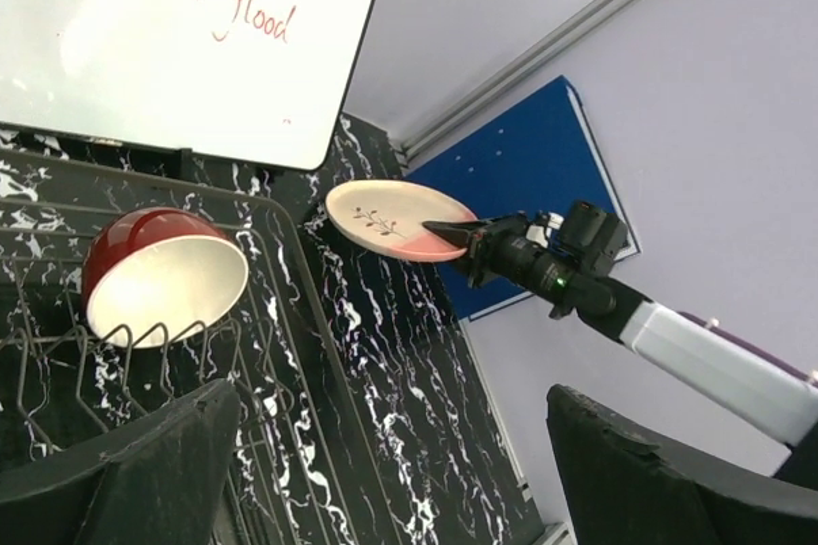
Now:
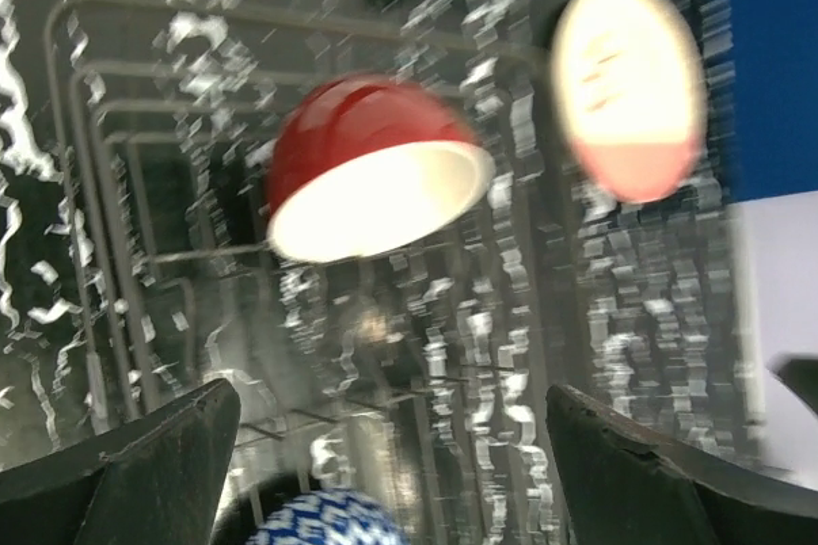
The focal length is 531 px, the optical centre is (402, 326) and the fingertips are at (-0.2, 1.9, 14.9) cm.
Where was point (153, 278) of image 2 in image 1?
out of view
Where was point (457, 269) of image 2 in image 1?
[248, 363]
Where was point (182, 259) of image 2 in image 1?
[4, 344]
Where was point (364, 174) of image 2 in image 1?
[161, 267]
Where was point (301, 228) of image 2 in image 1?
[112, 307]
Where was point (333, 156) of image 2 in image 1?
[135, 247]
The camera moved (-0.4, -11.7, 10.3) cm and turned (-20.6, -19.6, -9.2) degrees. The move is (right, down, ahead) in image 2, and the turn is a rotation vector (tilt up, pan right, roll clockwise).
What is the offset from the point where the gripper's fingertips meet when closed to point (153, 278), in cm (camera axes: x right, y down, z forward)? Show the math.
Match in image 1: out of view, so can't triangulate
Depth ≈ 29.2 cm
Right of the camera = (x - centre x) * depth / focal length = (153 - 402) * 29.2 / 531 = -13.7 cm
Down from the camera = (y - centre y) * depth / focal length = (278 - 326) * 29.2 / 531 = -2.6 cm
From the fingertips = (right, down, depth) - fingertips = (-13.7, -2.6, 29.2) - (-0.2, 1.9, 14.9) = (-13.5, -4.5, 14.3) cm
Is that point where the fingertips would close? no
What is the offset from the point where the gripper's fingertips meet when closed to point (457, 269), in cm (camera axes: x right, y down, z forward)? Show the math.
Match in image 1: (248, 363)
Lens distortion: small
Without the rotation = (248, 363) rotated by (20.6, 19.6, 9.2) degrees = (444, 158)
Disparity in y = 158 - 269 = -111 px
Pixels from centre = 158 - 326 = -168 px
Depth = (focal length * move down - pixels from centre * move ahead) / disparity = (531 * (-11.7) - (-168) * 10.3) / (-111) = (-6212.7 - (-1730.4)) / (-111) = -4482.3 / (-111) = 40.4 cm
Right of the camera = (x - centre x) * depth / focal length = (457 - 402) * 40.4 / 531 = 4.2 cm
Down from the camera = (y - centre y) * depth / focal length = (269 - 326) * 40.4 / 531 = -4.3 cm
From the fingertips = (right, down, depth) - fingertips = (4.2, -4.3, 40.4) - (-0.2, 1.9, 14.9) = (4.4, -6.2, 25.5) cm
Is that point where the fingertips would close? no
